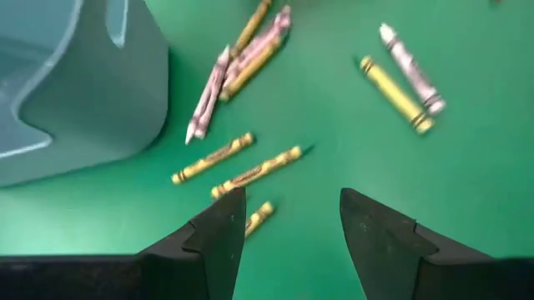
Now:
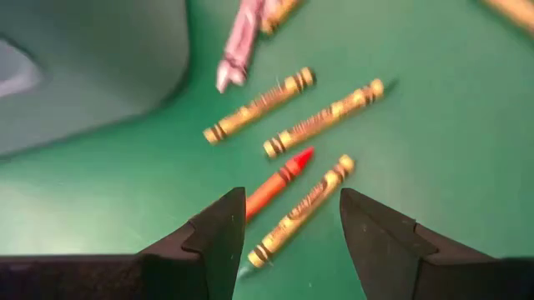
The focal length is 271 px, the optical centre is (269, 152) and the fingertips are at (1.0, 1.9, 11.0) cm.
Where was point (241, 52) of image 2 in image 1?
[205, 114]
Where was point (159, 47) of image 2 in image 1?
[142, 113]
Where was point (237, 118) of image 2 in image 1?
[196, 166]
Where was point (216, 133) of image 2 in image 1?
[180, 177]
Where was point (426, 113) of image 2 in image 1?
[329, 174]
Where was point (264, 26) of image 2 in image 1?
[224, 95]
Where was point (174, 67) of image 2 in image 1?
[153, 124]
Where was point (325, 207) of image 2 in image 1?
[253, 238]
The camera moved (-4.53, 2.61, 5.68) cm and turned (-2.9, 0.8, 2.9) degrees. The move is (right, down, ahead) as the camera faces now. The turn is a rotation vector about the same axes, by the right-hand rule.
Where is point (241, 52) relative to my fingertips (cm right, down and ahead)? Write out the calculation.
Same point in image 1: (205, 114)
Lens distortion: small
Corrected for the turn = (205, 114) rotated by (2.9, -0.8, -2.9) degrees = (198, 103)
Parallax in y = 103 - 52 = 51 px
Pixels from centre = 103 - 152 = -49 px
Depth = (focal length * move down - pixels from centre * move ahead) / parallax = (271 * 2.61 - (-49) * 5.68) / 51 = (707.31 - (-278.32)) / 51 = 985.63 / 51 = 19.3 cm
Right of the camera = (x - centre x) * depth / focal length = (241 - 269) * 19.3 / 271 = -2.0 cm
Down from the camera = (y - centre y) * depth / focal length = (52 - 152) * 19.3 / 271 = -7.1 cm
Offset = (right, down, depth) - fingertips = (-2.0, -7.1, 19.3) - (1.0, 1.9, 11.0) = (-3.0, -9.0, 8.3) cm
Between the fingers? no
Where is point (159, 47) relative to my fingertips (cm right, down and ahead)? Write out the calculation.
Same point in image 1: (142, 113)
Lens distortion: small
Corrected for the turn = (142, 113) rotated by (2.9, -0.8, -2.9) degrees = (134, 105)
Parallax in y = 105 - 47 = 58 px
Pixels from centre = 105 - 152 = -47 px
Depth = (focal length * move down - pixels from centre * move ahead) / parallax = (271 * 2.61 - (-47) * 5.68) / 58 = (707.31 - (-266.96)) / 58 = 974.27 / 58 = 16.8 cm
Right of the camera = (x - centre x) * depth / focal length = (159 - 269) * 16.8 / 271 = -6.8 cm
Down from the camera = (y - centre y) * depth / focal length = (47 - 152) * 16.8 / 271 = -6.5 cm
Offset = (right, down, depth) - fingertips = (-6.8, -6.5, 16.8) - (1.0, 1.9, 11.0) = (-7.8, -8.4, 5.8) cm
Between the fingers? no
